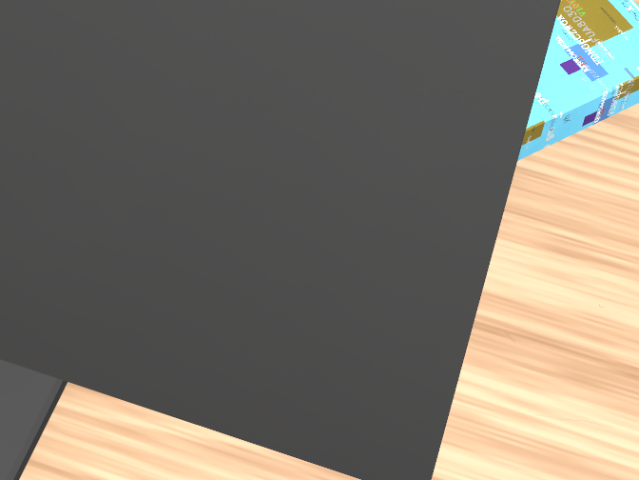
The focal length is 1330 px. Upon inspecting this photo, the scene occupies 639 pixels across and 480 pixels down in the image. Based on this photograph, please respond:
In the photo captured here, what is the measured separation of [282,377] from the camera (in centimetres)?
37.2

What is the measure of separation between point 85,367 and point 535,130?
0.251 metres

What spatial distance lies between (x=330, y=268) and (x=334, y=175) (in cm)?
3.7

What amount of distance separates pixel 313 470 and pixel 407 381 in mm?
169

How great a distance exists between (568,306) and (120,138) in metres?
0.296

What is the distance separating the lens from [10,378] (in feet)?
1.686

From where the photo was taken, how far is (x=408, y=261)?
0.994 ft

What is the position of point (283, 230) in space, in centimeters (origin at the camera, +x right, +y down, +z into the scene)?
(-0.8, -0.2, 31.0)

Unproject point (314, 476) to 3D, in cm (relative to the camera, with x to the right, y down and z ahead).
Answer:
(-0.2, 9.0, 50.7)

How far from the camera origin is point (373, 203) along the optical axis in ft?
0.948

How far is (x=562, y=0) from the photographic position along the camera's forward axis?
0.615 metres

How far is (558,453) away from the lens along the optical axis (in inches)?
20.31

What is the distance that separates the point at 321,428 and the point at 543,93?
24.8 cm

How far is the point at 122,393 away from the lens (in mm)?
419

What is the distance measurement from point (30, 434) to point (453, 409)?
16.4 centimetres

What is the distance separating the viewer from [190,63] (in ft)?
0.887

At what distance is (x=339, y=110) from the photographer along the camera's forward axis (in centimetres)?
26.7

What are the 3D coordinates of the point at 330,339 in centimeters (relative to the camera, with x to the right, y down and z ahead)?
(0.3, 2.6, 34.5)
